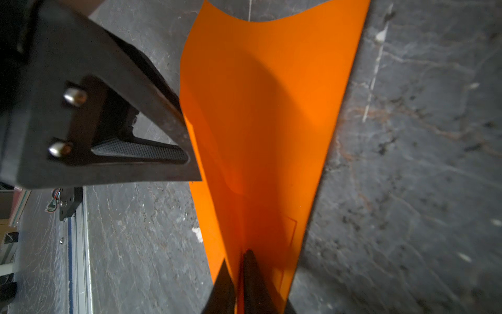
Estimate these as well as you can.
(1) Which side of the frame must the pale forked scratch @ (382,35) be shifted toward so it is in line with the gripper?
Solution: Left.
(2) As seen in this image, should the gripper go up or down to move away from the pale forked scratch @ (382,35)?
Solution: Down.
